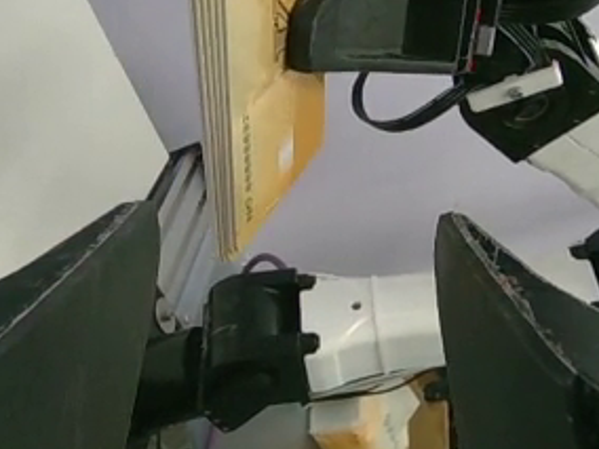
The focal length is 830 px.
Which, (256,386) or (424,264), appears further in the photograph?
(424,264)

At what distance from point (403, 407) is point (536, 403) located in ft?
3.098

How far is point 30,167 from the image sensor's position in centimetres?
58.0

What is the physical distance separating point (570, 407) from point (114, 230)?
7.9 centimetres

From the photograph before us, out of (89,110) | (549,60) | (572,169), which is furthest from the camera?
(89,110)

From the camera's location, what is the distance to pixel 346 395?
906 mm

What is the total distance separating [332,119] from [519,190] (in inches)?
8.13

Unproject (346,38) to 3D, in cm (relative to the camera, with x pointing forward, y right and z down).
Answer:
(18.9, 1.1, -4.3)

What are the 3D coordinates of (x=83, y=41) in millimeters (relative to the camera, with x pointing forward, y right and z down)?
(700, -184, -157)

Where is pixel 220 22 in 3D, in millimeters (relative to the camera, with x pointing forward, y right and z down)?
(147, -14, -36)

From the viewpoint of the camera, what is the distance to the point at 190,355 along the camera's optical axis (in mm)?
569

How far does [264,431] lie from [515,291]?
0.755m

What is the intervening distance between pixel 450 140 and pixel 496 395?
0.740 meters

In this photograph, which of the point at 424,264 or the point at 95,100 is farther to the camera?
the point at 424,264

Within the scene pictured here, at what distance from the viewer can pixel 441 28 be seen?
235mm

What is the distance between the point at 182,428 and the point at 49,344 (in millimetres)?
567

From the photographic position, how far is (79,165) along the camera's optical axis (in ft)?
2.103

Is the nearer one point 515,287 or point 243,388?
point 515,287

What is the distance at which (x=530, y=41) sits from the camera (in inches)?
13.19

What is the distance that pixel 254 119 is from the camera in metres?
0.167

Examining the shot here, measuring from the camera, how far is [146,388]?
1.873 ft

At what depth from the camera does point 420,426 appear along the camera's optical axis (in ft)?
3.339

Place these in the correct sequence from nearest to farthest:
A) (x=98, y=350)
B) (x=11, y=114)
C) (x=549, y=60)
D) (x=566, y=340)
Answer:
(x=566, y=340) → (x=98, y=350) → (x=549, y=60) → (x=11, y=114)
